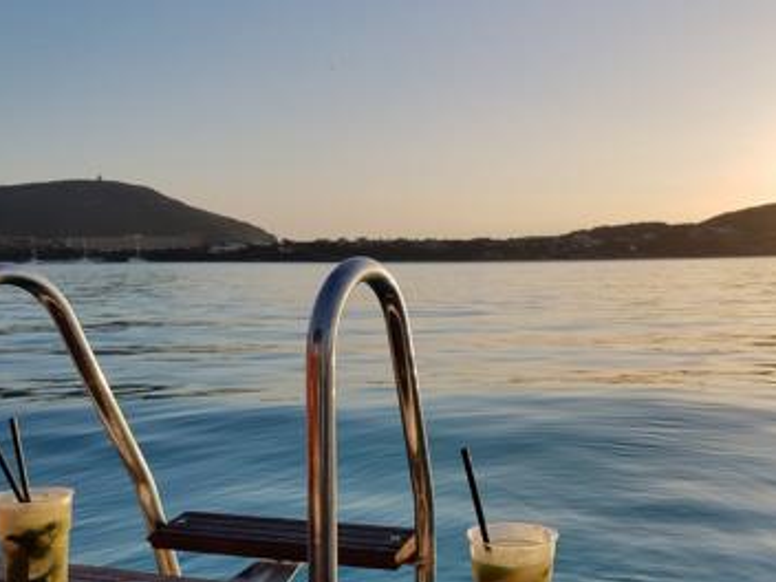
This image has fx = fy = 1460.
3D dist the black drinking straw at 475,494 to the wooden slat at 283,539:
0.4 m
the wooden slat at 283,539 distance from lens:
1.5 m
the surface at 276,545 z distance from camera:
1.5 m
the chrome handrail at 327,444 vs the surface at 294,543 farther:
the surface at 294,543
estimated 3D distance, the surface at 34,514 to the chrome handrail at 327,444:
0.3 m
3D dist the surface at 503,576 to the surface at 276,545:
0.4 m
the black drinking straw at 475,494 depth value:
1.2 m
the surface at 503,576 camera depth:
1.2 m
